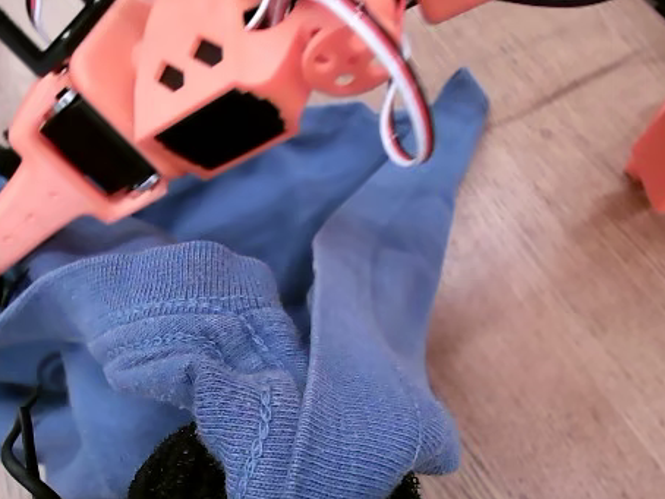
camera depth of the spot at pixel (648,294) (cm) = 26.0
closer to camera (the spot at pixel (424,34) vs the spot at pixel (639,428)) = spot at pixel (639,428)
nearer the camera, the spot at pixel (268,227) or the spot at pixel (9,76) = spot at pixel (268,227)
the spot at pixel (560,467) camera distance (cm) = 22.8
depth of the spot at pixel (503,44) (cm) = 32.3
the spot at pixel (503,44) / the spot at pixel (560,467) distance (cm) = 23.9
